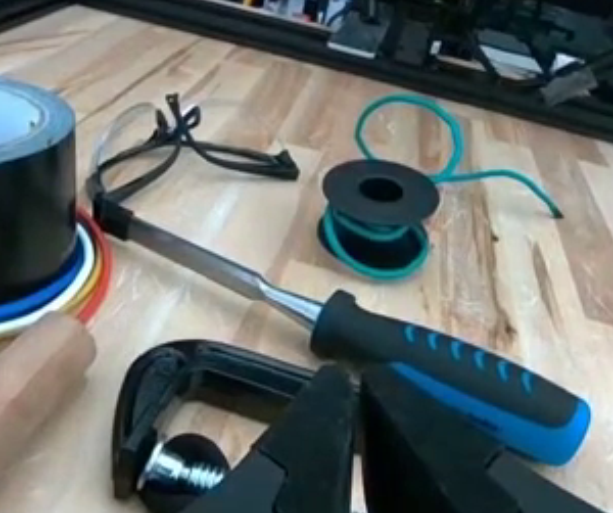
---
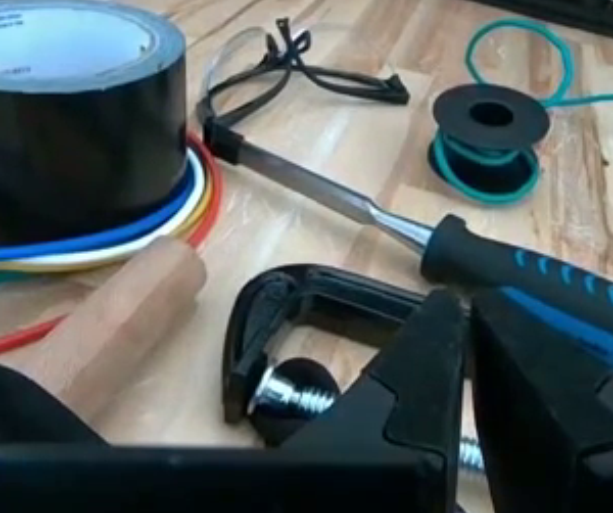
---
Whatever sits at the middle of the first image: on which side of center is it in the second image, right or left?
Right.

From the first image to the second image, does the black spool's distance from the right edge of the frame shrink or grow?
Shrink.

